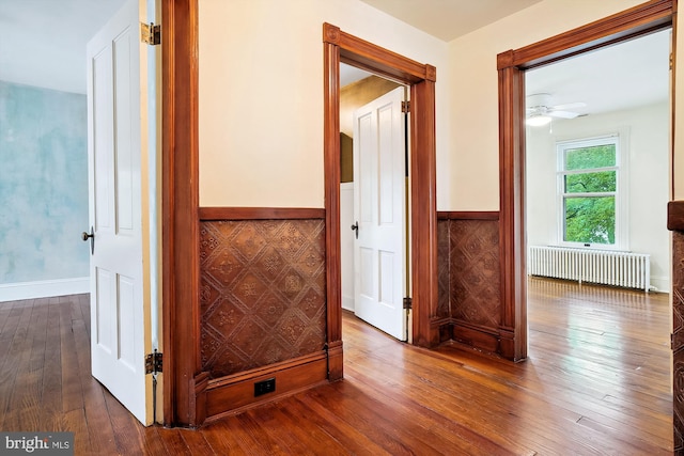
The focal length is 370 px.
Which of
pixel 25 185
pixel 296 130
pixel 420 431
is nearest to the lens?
pixel 420 431

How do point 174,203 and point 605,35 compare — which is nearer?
point 174,203

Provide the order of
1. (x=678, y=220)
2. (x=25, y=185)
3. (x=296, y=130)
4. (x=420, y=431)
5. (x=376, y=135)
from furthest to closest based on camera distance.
(x=25, y=185) > (x=376, y=135) > (x=296, y=130) > (x=420, y=431) > (x=678, y=220)

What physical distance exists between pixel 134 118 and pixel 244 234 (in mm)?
781

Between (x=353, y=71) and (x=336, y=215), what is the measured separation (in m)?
2.04

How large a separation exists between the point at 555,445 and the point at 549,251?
5.15m

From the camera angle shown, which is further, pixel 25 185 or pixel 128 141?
pixel 25 185

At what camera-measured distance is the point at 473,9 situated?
2615 mm

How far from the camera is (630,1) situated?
2158 millimetres

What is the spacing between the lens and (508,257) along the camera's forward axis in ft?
8.92

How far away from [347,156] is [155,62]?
8.64 feet

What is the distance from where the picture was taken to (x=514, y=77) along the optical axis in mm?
2719

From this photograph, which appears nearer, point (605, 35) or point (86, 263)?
point (605, 35)

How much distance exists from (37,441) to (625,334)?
415cm

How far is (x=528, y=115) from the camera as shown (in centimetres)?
481

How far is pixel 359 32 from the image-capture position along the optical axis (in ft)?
8.28

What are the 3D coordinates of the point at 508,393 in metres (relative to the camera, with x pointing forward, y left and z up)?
(2.17, -0.97, -0.97)

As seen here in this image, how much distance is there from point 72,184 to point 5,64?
152 cm

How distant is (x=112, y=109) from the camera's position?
2.04 m

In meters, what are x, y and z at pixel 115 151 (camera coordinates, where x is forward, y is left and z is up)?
(2.03, 1.23, 0.42)

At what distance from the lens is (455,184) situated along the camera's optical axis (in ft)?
10.1

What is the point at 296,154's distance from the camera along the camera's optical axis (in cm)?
221

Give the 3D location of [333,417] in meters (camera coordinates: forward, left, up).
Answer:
(1.92, 0.04, -0.98)
